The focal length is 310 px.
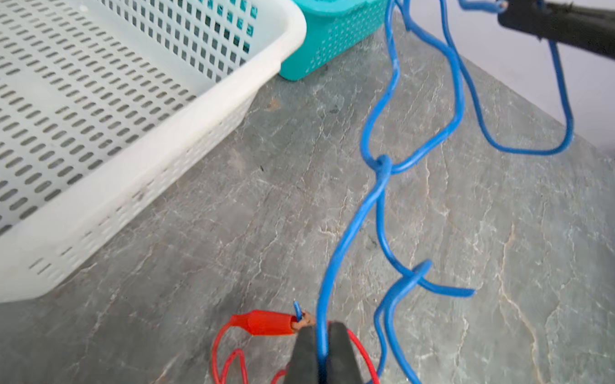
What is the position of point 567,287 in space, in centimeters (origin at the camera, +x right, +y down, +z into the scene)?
(24.1, 8.2, 28.3)

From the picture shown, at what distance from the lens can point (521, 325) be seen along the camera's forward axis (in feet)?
0.84

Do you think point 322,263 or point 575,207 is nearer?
point 322,263

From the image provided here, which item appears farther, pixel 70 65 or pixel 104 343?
pixel 70 65

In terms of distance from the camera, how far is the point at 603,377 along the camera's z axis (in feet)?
0.82

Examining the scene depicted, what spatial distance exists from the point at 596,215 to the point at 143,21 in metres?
0.52

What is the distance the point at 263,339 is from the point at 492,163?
300 mm

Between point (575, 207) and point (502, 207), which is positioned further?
point (575, 207)

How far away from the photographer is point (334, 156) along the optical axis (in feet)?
0.97

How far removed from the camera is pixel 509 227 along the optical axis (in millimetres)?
303

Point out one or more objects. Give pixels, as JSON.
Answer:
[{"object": "knotted thin blue cable", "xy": [383, 165]}]

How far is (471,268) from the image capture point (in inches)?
10.65

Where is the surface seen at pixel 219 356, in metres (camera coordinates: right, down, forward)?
(-0.054, 0.094, 0.199)

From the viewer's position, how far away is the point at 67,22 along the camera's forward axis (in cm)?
29.4

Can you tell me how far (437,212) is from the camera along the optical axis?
0.29 meters

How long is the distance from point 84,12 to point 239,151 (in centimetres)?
21.6

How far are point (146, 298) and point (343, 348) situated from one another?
167 mm

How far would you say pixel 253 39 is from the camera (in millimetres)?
241
